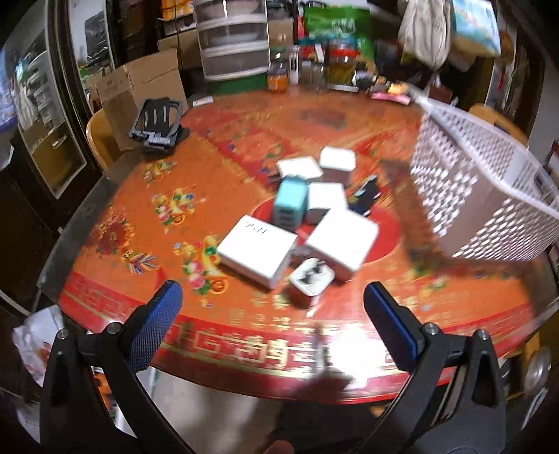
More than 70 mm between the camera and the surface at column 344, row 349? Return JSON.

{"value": true}

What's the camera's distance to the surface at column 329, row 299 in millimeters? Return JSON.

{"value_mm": 196}

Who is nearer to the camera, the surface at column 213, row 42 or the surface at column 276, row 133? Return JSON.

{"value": "surface at column 276, row 133"}

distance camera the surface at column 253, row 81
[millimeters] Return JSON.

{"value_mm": 625}

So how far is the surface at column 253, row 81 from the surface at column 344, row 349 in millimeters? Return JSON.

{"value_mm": 764}

